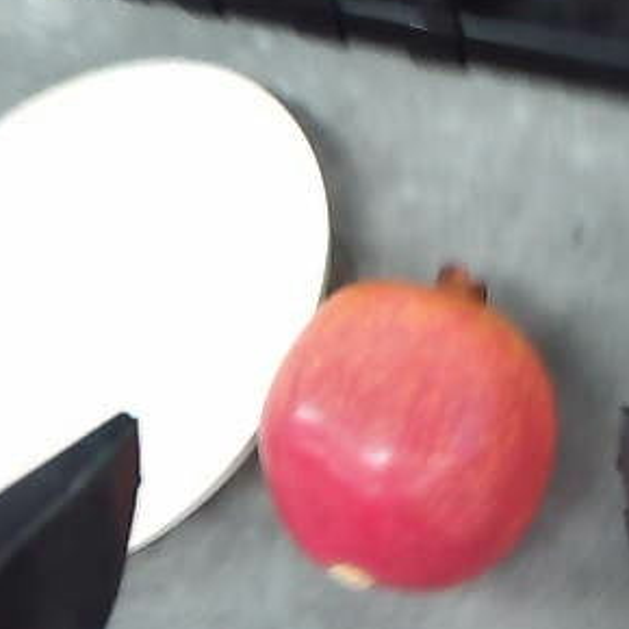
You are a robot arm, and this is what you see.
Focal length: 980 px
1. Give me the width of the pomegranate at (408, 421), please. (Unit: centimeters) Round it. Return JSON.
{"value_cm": 8}
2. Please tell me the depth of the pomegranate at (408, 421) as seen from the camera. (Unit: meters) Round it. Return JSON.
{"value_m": 0.23}
